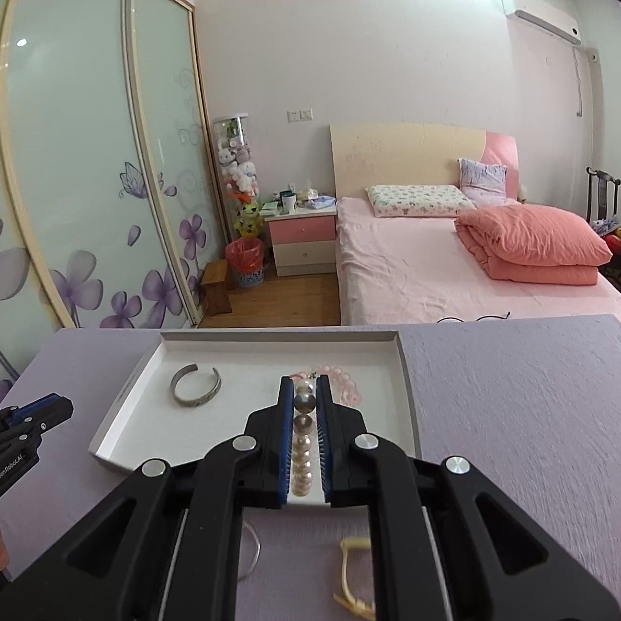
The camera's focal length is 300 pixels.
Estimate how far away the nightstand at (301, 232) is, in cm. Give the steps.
Real size ≈ 46.3 cm
Endpoints: (300, 207), (305, 274)
Size in the image = √((305 - 300)² + (274 - 207)²) = 67 px
Depth = focal length × real size / size in the image = 300 × 46.3 / 67 = 207.3 cm
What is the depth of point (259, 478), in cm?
6.4
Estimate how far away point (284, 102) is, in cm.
169.1
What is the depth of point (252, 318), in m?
1.727
